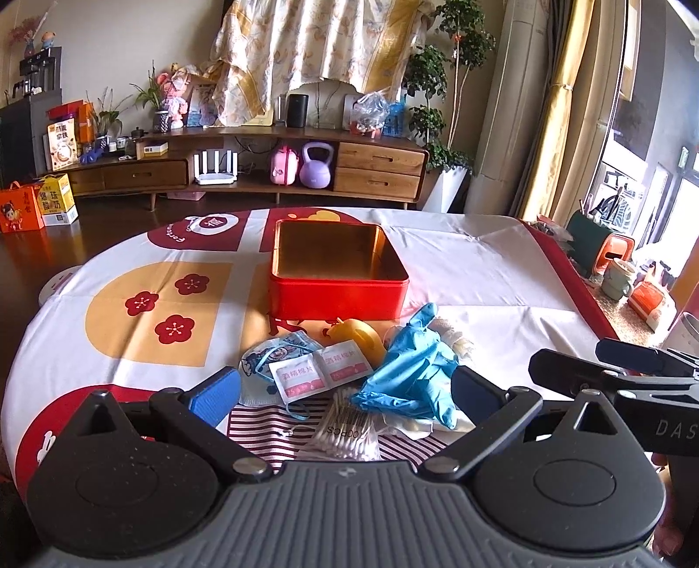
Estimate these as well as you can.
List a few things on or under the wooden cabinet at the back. Pink plush toy, potted plants, black cylinder, white router-like device
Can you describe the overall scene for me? A table with a patterned red, white and tan cloth holds a red bin and a small pile of items, with black gripper hardware in the foreground. Behind it is a wooden cabinet with assorted things on it, plus a tall plant and curtains. Bright light comes in from the right.
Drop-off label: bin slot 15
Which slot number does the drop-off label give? Slot 15
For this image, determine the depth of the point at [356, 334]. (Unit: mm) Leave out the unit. 368
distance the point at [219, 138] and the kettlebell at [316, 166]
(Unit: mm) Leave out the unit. 610
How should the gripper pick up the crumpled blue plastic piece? Pinch a raised fold and lift gently.
